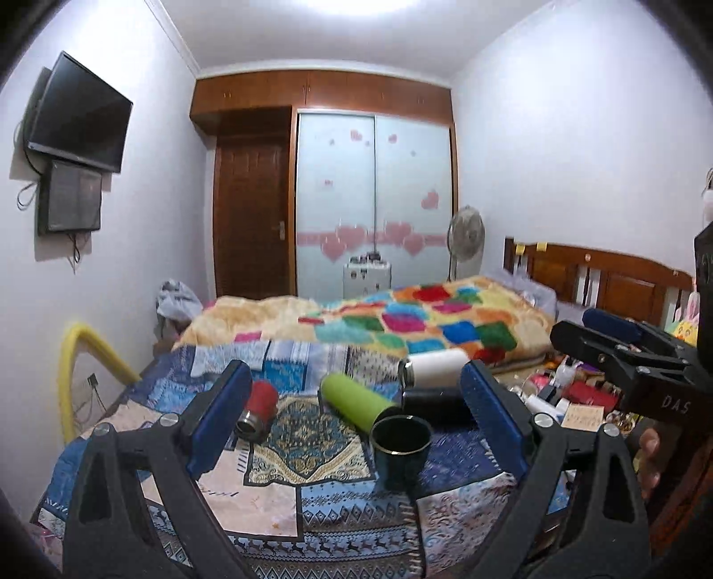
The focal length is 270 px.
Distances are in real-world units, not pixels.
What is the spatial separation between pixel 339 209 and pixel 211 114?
155.7 centimetres

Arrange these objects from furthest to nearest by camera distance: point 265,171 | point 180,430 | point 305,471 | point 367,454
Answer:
point 265,171
point 367,454
point 305,471
point 180,430

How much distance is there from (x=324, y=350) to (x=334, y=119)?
217.3 centimetres

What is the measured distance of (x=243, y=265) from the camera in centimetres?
280.6

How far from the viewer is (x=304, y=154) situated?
2.15 metres

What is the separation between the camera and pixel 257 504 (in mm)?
238

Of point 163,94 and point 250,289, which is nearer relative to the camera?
point 163,94

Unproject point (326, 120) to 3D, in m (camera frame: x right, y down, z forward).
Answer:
(-0.278, -1.483, 2.116)

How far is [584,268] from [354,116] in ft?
7.14

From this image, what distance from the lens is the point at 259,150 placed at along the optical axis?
2596 mm

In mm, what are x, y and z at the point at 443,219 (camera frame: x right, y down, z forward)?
(814, -641, 2455)

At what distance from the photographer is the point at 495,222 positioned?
1.91 metres

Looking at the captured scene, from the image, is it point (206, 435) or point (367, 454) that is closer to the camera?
point (206, 435)

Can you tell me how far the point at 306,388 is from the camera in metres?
0.67

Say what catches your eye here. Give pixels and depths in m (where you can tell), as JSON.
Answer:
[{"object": "red flask", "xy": [259, 408], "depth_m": 0.389}, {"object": "white flask", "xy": [435, 374], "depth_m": 0.486}, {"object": "dark green cup", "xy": [400, 450]}, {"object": "lime green flask", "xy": [357, 401], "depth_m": 0.412}, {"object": "colourful quilt", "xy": [424, 321], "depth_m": 1.054}, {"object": "black flask", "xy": [437, 403], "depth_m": 0.399}]

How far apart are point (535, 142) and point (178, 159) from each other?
2.73 m

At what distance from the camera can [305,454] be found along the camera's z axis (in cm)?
34.6

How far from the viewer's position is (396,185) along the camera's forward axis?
232.9 cm
